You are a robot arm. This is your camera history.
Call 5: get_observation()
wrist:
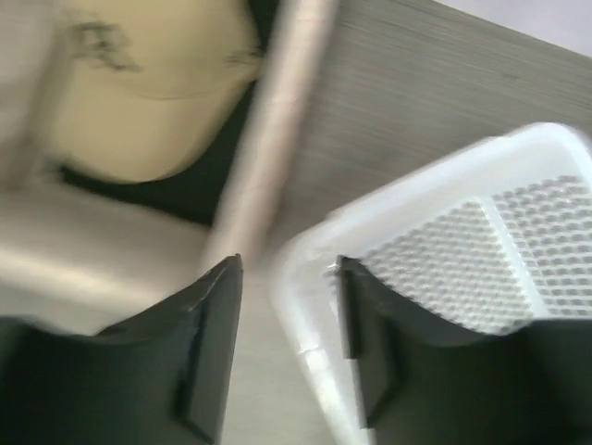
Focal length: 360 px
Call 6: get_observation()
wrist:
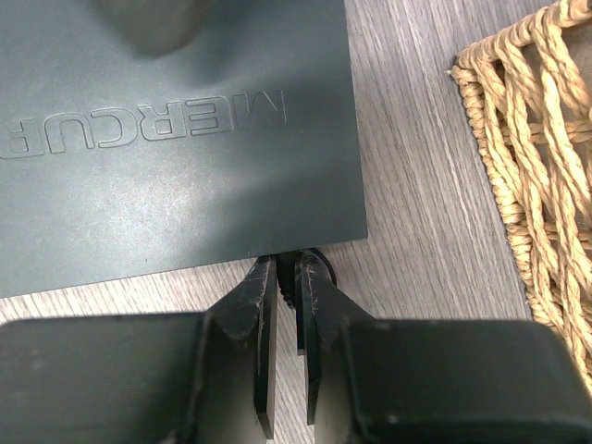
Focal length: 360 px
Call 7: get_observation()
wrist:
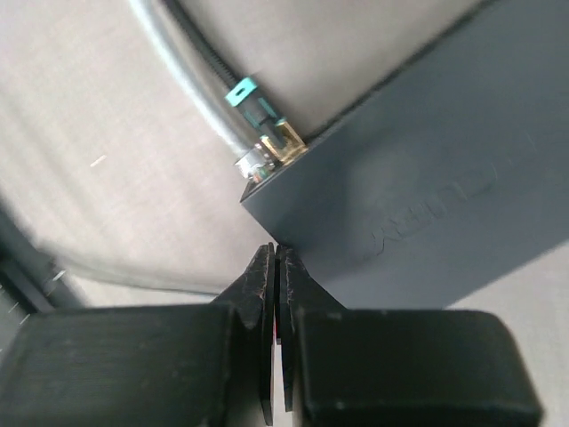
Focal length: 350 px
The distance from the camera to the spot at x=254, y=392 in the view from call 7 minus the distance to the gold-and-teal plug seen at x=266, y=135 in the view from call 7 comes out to -7.8cm.
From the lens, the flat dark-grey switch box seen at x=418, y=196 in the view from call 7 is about 13.7cm away.
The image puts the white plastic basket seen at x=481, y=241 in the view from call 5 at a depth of 37.2cm.
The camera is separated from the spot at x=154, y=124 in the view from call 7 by 15.4cm.
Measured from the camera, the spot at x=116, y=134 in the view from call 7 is 15.7cm away.
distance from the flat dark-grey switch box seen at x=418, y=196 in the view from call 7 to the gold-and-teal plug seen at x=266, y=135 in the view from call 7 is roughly 6.5cm
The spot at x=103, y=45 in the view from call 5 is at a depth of 29.8cm.
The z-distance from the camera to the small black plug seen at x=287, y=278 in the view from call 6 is 13.6cm.
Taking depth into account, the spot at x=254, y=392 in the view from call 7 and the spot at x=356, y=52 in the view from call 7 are 12.8cm apart.
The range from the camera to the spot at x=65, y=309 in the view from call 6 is 14.5cm.
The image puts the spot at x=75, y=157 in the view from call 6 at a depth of 11.4cm.
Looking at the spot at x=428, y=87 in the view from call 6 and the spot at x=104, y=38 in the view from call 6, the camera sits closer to the spot at x=104, y=38 in the view from call 6.
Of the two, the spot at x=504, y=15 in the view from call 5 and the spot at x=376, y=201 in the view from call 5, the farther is the spot at x=504, y=15 in the view from call 5.
